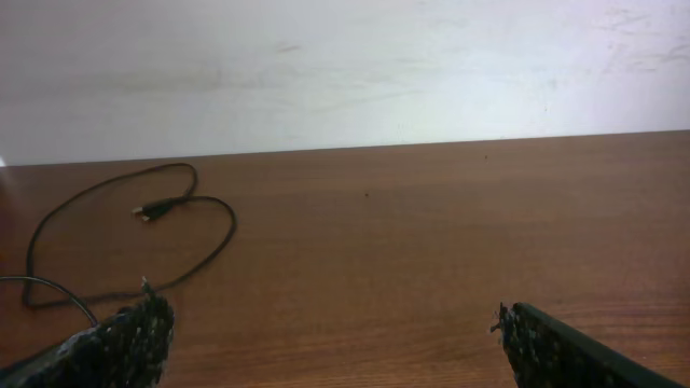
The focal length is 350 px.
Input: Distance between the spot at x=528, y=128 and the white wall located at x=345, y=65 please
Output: ~35.4 centimeters
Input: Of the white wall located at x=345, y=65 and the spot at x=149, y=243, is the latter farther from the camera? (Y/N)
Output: N
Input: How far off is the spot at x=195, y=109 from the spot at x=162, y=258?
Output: ~30.0 centimeters
